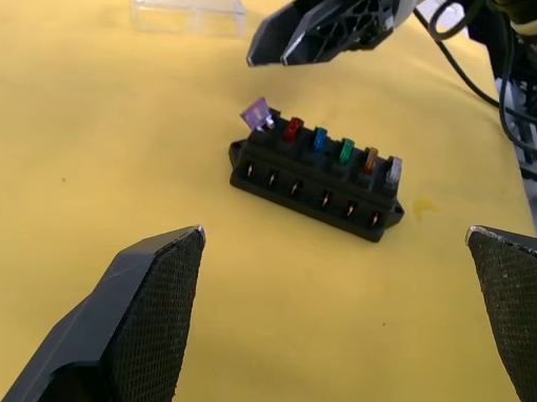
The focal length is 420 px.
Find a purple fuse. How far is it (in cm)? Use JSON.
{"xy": [256, 116], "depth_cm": 24.3}
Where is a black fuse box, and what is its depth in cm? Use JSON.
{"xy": [302, 171], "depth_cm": 23.4}
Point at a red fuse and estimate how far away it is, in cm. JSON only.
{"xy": [295, 124], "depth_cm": 24.2}
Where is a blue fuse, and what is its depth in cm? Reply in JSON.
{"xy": [321, 134], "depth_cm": 24.2}
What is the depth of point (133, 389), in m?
0.064
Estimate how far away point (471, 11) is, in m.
0.319
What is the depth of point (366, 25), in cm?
26.9
